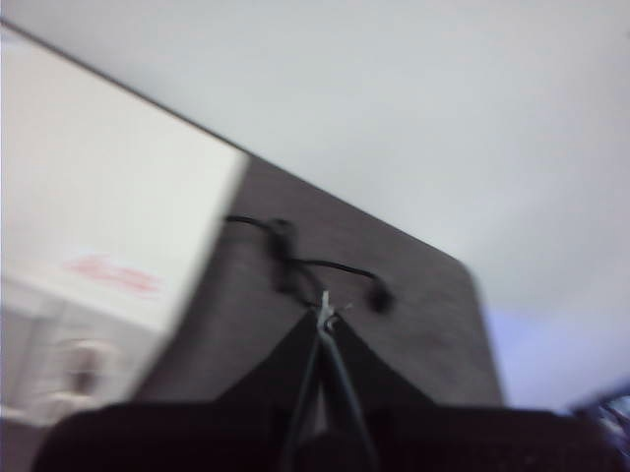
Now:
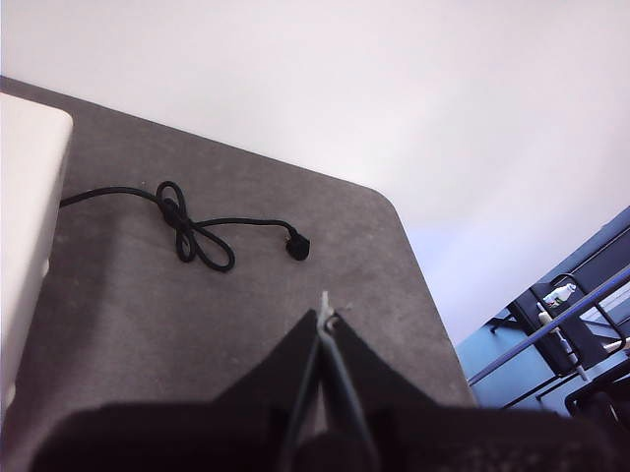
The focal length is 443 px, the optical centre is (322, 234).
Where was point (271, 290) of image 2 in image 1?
hidden
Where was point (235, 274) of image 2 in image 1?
hidden
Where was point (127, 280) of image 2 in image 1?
[230, 299]
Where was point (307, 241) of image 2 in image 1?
[389, 297]
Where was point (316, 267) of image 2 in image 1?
[392, 324]
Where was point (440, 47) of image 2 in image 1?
[552, 139]
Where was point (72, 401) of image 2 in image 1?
[170, 394]
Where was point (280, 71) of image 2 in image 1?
[393, 138]
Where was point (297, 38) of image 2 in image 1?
[416, 113]
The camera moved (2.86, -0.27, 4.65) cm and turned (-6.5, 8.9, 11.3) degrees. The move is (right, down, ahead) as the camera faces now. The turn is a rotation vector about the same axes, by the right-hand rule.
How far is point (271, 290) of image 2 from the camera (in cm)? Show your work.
In image 1: hidden, so can't triangulate
Depth: about 59.5 cm
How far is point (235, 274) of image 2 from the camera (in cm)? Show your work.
In image 1: hidden, so can't triangulate
Depth: about 58.3 cm
